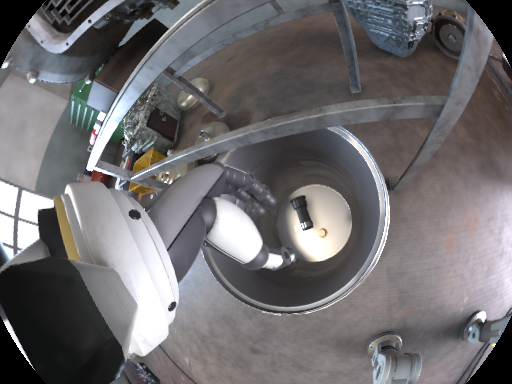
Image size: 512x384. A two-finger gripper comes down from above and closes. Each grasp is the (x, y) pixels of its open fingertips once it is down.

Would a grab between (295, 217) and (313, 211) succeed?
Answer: Yes

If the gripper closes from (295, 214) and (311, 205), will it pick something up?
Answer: Yes

